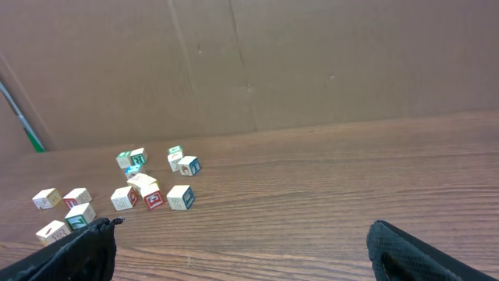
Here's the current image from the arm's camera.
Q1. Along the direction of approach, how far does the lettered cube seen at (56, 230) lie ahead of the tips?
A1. roughly 0.226 m

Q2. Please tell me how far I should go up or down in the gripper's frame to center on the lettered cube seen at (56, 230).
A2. 0.224 m down

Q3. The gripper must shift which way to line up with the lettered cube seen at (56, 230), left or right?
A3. left

